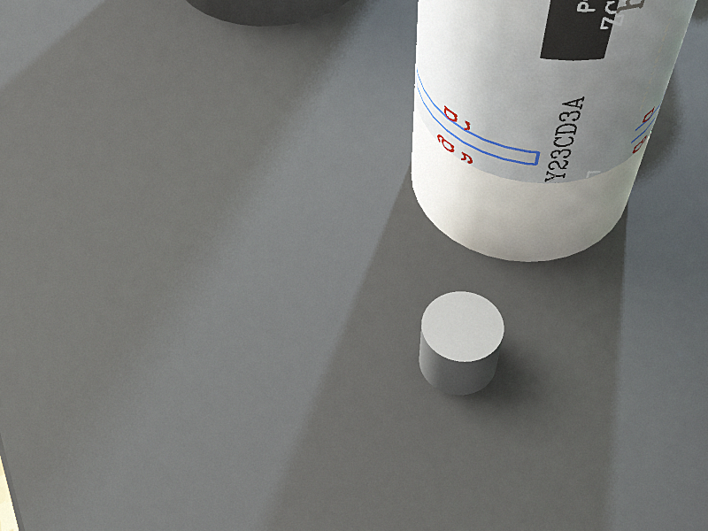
The cylinder at (460, 342) sits 26.8 centimeters from the camera.
The direct distance between the cylinder at (460, 342) and the spot at (487, 190) works out to 4.9 centimeters.
The spot at (73, 263) lies at roughly 31.2 centimeters from the camera.
The distance from the camera to the spot at (487, 190) is 28.5 centimeters.
The distance between the lens and the spot at (575, 36) is 23.0 centimeters.
Of the spot at (608, 176) and the spot at (524, 49), the camera is closer to the spot at (524, 49).
